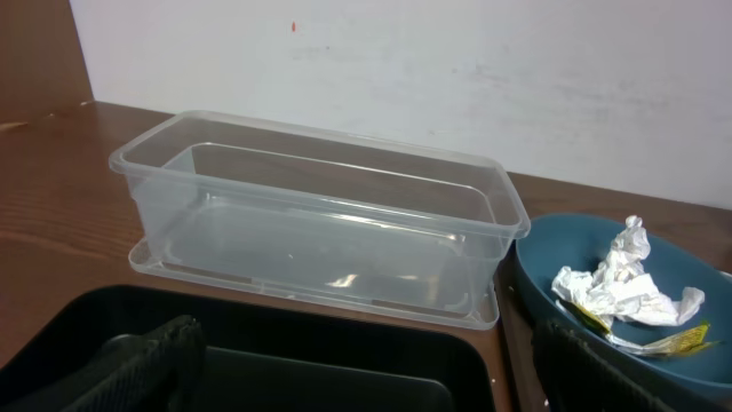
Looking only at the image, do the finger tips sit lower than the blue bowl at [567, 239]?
yes
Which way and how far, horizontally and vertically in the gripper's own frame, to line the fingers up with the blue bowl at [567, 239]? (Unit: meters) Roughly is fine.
right: 0.22 m and down: 0.14 m
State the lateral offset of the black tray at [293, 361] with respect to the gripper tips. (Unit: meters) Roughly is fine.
left: 0.05 m
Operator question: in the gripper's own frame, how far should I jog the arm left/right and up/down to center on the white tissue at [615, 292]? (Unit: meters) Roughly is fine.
right: 0.22 m and down: 0.14 m
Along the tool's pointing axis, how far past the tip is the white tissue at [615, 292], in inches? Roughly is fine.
8 in
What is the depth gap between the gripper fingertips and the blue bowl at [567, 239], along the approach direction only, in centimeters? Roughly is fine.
28 cm
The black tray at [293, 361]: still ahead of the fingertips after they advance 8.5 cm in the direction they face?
yes
